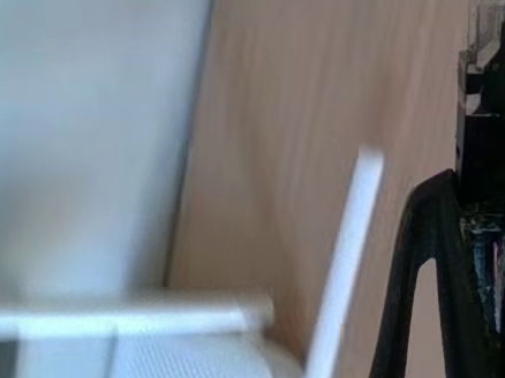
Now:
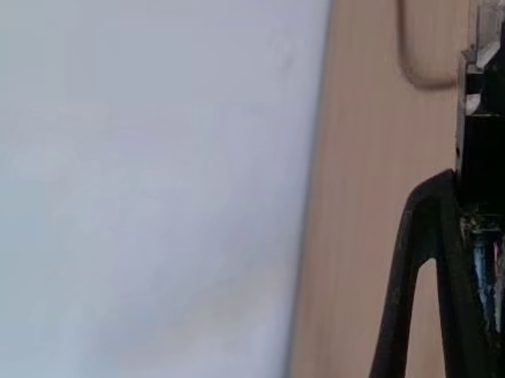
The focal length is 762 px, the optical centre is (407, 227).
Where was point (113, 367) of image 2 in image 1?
out of view
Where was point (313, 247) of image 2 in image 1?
out of view
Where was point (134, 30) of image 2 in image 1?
out of view
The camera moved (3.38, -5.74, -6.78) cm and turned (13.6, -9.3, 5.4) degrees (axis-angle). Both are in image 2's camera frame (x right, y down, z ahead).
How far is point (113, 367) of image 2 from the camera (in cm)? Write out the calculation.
Same point in image 1: out of view, so can't triangulate
Depth ≈ 45.4 cm
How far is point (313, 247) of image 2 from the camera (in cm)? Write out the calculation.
Same point in image 1: out of view, so can't triangulate
Depth ≈ 55.0 cm
